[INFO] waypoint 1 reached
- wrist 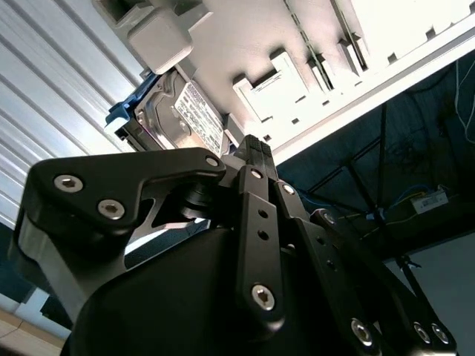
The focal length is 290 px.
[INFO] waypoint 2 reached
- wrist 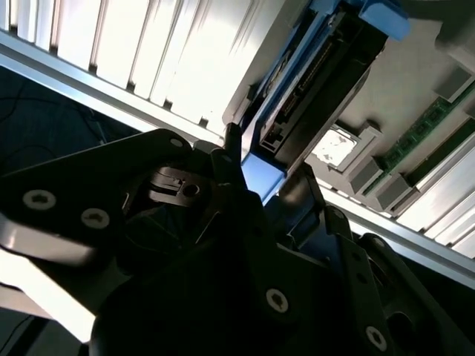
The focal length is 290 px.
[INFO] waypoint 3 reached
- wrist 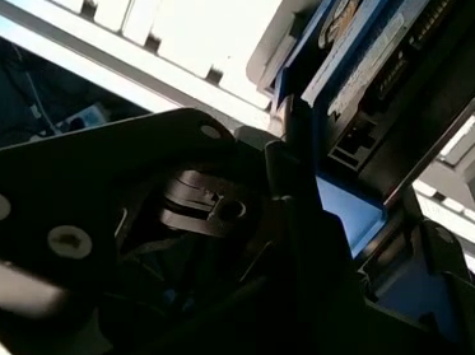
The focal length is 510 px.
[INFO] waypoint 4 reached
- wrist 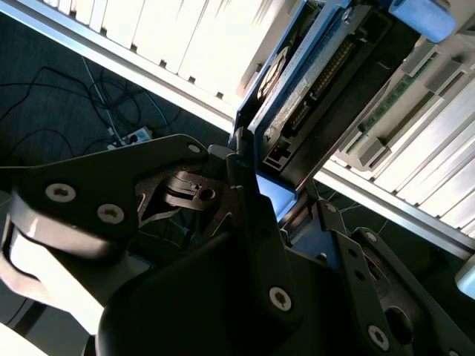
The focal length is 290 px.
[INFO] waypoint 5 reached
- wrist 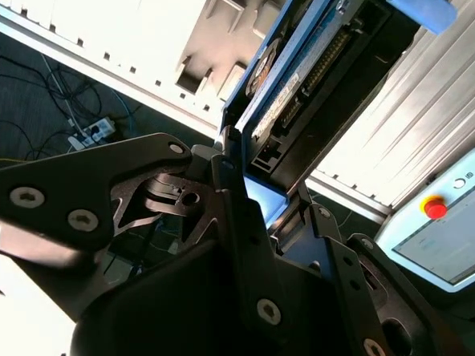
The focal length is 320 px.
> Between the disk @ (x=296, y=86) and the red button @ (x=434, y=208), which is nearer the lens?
the disk
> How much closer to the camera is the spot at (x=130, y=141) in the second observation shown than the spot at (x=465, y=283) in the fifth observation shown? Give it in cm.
48.7 centimetres
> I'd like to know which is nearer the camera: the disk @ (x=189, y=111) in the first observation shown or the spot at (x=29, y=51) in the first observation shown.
the disk @ (x=189, y=111) in the first observation shown
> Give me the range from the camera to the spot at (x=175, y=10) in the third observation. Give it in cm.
roughly 28.0 centimetres
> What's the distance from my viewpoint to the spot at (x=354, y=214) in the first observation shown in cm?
roughly 148.4 centimetres
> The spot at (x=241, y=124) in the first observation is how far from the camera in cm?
roughly 34.5 centimetres
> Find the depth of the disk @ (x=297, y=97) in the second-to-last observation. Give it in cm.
roughly 12.6 centimetres
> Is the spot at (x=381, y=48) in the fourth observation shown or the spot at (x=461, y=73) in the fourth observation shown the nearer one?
the spot at (x=381, y=48) in the fourth observation shown
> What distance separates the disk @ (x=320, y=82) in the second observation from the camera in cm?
roughly 11.7 centimetres
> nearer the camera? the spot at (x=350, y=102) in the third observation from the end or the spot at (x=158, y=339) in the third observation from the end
the spot at (x=158, y=339) in the third observation from the end
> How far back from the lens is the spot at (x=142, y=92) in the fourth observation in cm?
roughly 120.9 centimetres
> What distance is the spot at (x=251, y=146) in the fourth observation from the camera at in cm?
roughly 14.3 centimetres
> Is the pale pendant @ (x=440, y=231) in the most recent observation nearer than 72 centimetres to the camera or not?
yes
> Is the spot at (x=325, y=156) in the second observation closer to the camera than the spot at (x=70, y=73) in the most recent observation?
yes
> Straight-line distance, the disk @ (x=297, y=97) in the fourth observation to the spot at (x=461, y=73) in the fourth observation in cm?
roughly 28.4 centimetres
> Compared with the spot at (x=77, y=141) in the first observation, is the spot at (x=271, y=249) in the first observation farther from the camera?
no
